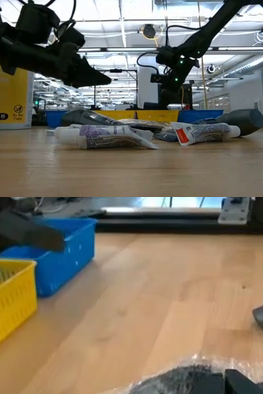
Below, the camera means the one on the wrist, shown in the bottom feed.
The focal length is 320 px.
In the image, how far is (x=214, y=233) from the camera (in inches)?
21.25

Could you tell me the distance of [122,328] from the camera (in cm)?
33.8

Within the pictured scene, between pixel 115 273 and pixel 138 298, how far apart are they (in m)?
0.087

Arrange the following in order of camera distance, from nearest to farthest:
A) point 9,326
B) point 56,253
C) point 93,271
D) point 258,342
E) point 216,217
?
1. point 258,342
2. point 9,326
3. point 56,253
4. point 93,271
5. point 216,217

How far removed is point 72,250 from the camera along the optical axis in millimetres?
451

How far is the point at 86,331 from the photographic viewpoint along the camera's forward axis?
1.127 ft

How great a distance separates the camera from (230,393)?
83 mm

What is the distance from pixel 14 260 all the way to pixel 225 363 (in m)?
0.263

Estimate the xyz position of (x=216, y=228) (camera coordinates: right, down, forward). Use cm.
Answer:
(14.6, -11.5, 53.4)

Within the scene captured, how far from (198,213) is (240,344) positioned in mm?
365

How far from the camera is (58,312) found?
0.388m

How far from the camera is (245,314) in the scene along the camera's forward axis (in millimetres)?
322

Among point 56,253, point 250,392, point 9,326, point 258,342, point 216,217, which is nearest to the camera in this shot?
point 250,392

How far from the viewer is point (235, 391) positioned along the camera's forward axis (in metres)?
0.082

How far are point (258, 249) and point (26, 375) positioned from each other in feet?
1.188

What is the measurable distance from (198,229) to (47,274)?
272mm

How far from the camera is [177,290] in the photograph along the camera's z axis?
1.278 ft

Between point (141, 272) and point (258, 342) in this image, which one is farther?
point (141, 272)

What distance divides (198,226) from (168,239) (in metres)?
0.057

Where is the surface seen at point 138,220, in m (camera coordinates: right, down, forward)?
(0.015, -0.136, 0.601)

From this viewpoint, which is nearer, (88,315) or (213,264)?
(88,315)

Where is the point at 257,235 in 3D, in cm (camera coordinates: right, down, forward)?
(21.2, -10.3, 51.4)

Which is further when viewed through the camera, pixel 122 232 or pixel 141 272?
pixel 122 232
